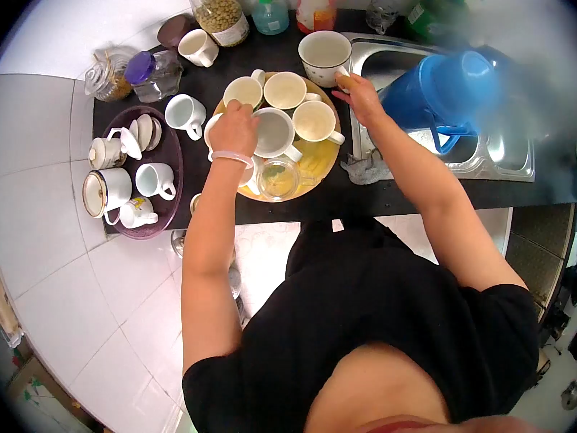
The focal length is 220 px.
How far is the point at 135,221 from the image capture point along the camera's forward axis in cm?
47.2

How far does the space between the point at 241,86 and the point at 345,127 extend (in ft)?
0.80

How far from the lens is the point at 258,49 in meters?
0.54

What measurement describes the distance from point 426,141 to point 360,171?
0.34 metres

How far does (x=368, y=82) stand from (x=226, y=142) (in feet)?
0.89

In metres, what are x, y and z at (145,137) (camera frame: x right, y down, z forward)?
(-0.374, -0.206, 0.464)

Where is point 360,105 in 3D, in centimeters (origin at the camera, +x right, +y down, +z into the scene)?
(12.0, -19.0, 32.9)

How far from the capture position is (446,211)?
243mm

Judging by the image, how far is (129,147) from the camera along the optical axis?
0.44m

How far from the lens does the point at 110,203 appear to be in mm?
452

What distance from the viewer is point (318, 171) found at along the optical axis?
481 mm

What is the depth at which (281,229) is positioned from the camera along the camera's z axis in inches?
51.32

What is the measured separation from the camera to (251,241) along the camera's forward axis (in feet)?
4.36

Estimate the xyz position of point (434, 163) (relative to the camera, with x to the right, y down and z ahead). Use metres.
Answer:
(0.215, -0.080, 0.269)

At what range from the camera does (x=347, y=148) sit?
1.550ft
